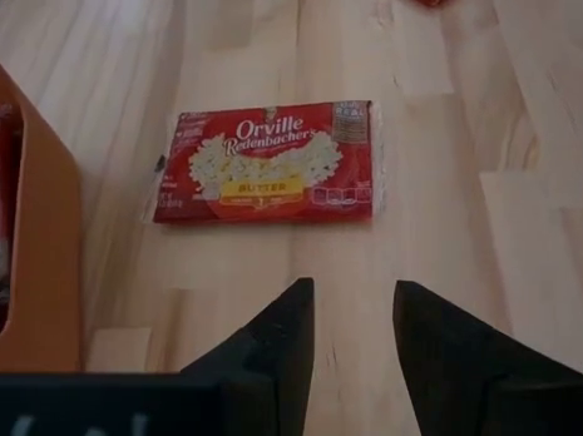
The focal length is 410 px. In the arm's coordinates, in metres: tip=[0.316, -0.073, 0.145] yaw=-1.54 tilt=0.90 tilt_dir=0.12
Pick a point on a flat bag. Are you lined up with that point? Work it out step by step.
Flat bag: at (265, 163)
Spot straight below the gripper: (373, 391)
Offset right in the image: about -0.068 m
Offset up in the image: about 0.157 m
Image right, in the arm's axes = (cos(yaw), sin(yaw)) = (cos(-1.54), sin(-1.54)) = (0.031, -1.000)
Image up, in the arm's axes = (-sin(yaw), cos(yaw)) = (1.000, 0.031)
Move = offset right * image right + offset up * image up = -0.068 * (0.031, -1.000) + 0.157 * (1.000, 0.031) = (0.155, 0.073) m
Target = tip + move = (0.316, -0.073) + (0.155, 0.073) = (0.471, 0.000) m
Distance to move = sqrt(0.155^2 + 0.073^2) = 0.171 m
Lined up (within 0.02 m)? 0.171 >= 0.02, so no
